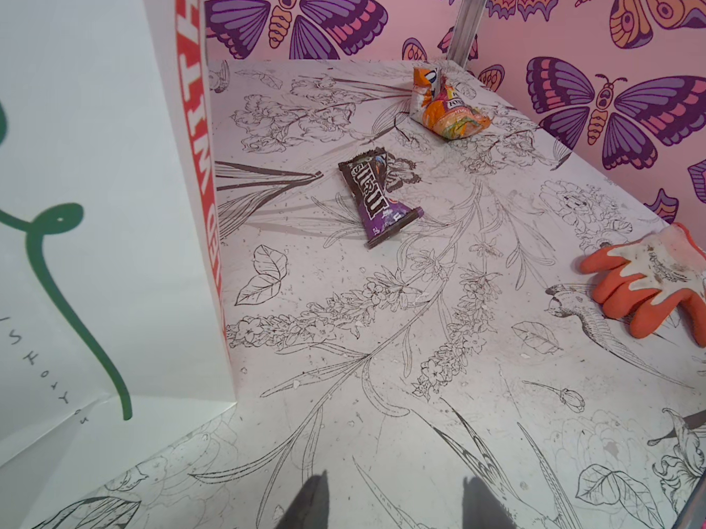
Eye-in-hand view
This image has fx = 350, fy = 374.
Compared with the fingertips, the bag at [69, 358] sits off to the side by 13.2 centimetres to the left.
